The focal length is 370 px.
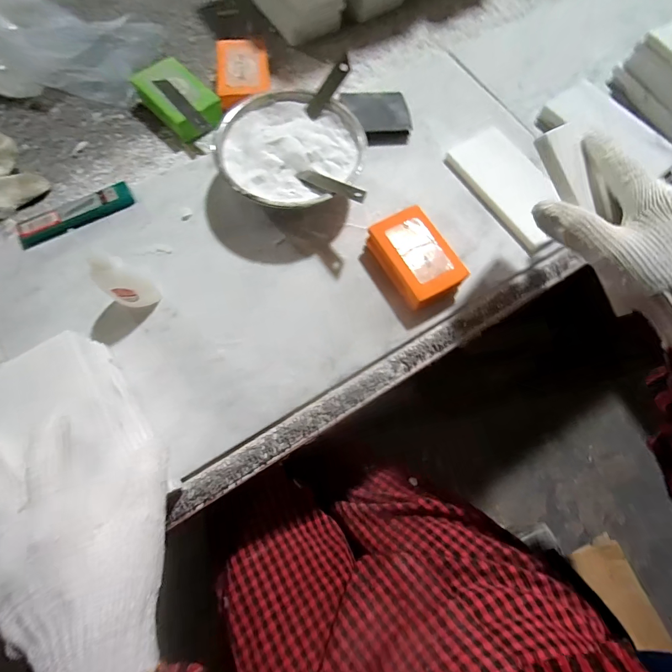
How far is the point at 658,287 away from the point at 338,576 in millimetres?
396

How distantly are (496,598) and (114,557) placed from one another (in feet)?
1.05

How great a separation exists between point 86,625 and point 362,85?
0.58 meters

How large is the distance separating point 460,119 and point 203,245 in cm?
34.5

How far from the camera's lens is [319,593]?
0.39 m

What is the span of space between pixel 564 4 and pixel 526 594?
0.79 meters

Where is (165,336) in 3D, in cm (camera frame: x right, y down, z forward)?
(-16.1, 0.1, 34.8)

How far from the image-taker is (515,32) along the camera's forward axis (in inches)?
20.62

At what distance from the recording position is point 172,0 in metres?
0.53

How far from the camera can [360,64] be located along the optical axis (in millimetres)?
491

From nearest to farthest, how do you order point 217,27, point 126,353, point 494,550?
point 126,353, point 494,550, point 217,27

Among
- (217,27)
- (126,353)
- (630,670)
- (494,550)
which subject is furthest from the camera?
(217,27)

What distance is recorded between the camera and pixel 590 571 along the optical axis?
47.6 centimetres

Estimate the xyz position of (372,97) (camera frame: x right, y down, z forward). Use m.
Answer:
(0.044, -0.284, 0.438)

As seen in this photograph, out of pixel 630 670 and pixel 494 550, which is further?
pixel 494 550

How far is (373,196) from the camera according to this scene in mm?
409

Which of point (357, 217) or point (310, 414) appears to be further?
point (357, 217)

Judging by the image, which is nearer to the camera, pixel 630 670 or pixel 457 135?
pixel 630 670

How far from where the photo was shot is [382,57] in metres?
0.50

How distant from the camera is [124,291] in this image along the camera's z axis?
32.8 centimetres

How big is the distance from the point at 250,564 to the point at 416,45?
69.6 cm

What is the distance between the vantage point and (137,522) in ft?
0.73

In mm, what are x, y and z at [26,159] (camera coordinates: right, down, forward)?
(-352, -201, 417)
